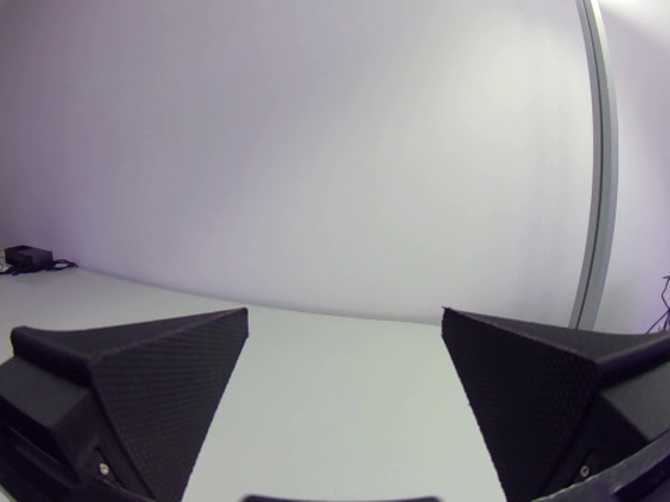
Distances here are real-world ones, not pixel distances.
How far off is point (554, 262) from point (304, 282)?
71.6 centimeters
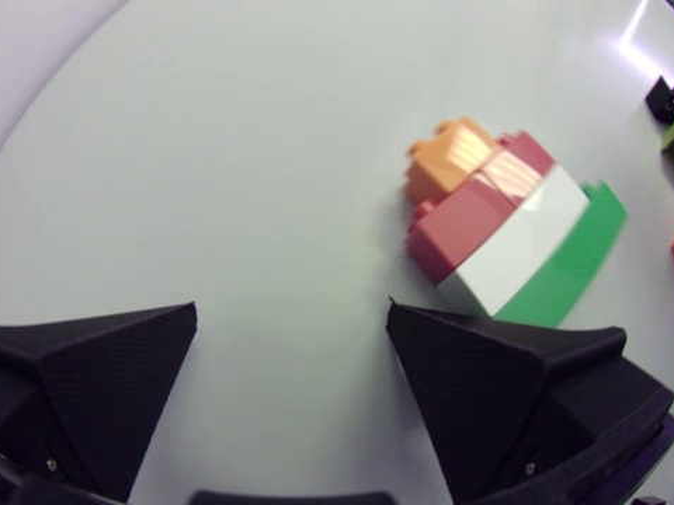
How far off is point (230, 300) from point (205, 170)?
6.8 centimeters
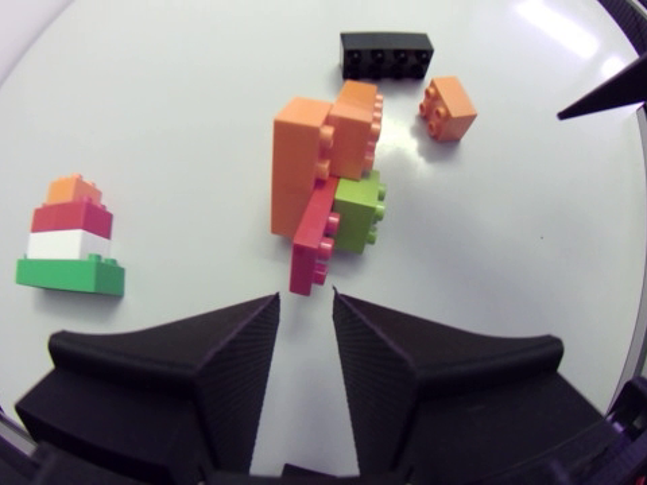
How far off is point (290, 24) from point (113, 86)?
17.0 centimeters
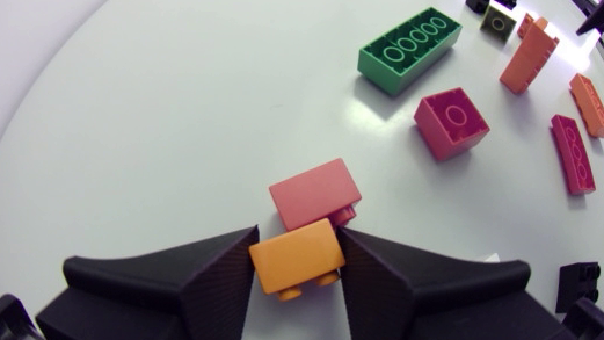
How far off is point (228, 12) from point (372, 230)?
22.3 centimeters
